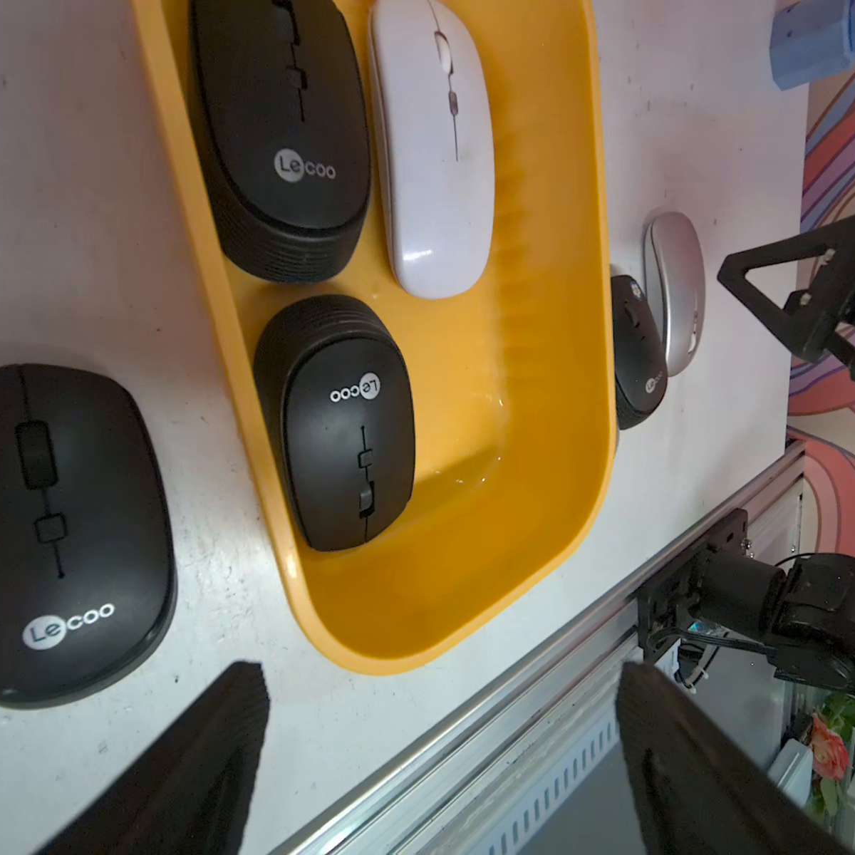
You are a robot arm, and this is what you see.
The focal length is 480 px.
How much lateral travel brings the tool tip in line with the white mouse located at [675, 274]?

Looks like 6.6 inches right.

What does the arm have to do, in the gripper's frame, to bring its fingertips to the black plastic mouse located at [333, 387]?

Travel 1.5 inches left, 0.8 inches up and 3.8 inches forward.

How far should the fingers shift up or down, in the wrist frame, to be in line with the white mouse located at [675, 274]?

It's 0.9 inches up.

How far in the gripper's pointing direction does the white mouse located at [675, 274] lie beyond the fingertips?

About 11.0 inches, forward only.

